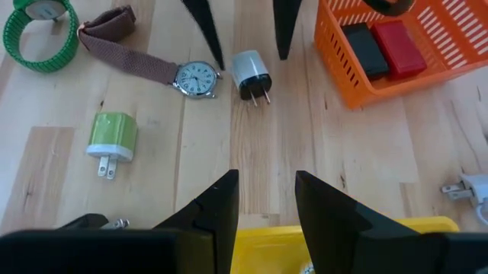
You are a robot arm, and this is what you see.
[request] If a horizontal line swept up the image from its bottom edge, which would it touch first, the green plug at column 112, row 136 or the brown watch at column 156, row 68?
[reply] the green plug
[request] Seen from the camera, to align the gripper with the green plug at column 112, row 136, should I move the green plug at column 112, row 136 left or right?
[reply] right
